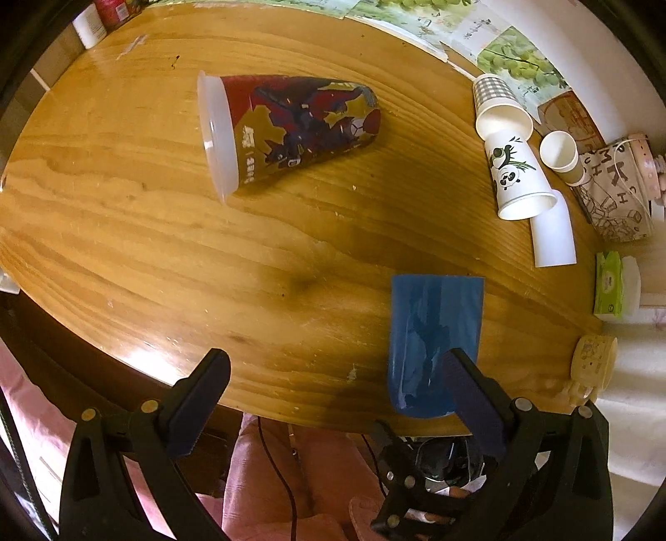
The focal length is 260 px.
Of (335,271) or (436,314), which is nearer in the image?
(436,314)

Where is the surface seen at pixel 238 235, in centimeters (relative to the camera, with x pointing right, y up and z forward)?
(-6.9, 3.0, 17.3)

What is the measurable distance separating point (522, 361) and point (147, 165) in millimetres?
442

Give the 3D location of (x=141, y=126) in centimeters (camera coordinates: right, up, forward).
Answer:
(-17.5, 13.8, 15.1)

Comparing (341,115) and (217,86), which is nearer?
(217,86)

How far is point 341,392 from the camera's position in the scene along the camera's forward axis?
188mm

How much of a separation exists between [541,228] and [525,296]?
0.08 meters

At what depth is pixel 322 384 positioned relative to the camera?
0.605 feet

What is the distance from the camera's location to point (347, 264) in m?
0.19

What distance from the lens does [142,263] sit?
0.15 meters

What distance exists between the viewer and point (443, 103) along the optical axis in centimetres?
22.5

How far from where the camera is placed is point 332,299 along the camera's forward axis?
0.617 feet

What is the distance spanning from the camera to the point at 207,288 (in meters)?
0.17

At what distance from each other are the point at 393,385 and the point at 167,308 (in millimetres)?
172

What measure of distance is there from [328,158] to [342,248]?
0.07 metres

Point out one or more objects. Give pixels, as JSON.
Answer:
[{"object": "patterned bag", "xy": [616, 196]}, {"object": "green tissue pack", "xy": [608, 283]}]

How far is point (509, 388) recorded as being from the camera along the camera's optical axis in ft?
0.77

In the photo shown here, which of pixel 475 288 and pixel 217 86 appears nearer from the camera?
pixel 217 86
